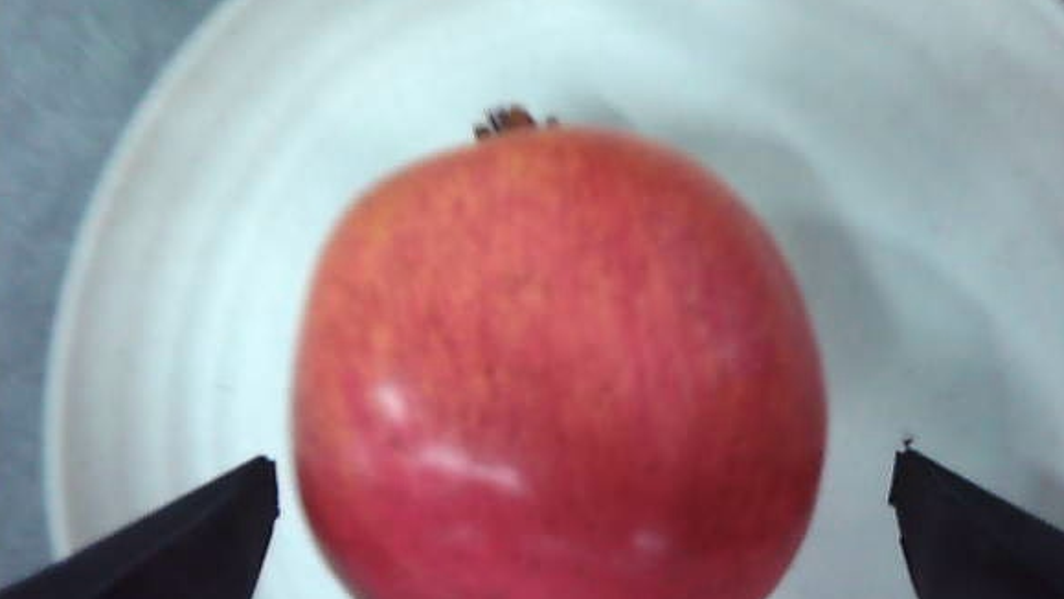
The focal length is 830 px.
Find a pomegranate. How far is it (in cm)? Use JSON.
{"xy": [561, 414], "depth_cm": 9.1}
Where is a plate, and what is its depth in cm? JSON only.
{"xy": [1011, 175], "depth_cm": 15.2}
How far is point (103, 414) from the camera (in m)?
0.168
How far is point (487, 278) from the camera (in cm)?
9.6
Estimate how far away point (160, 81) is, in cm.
19.1
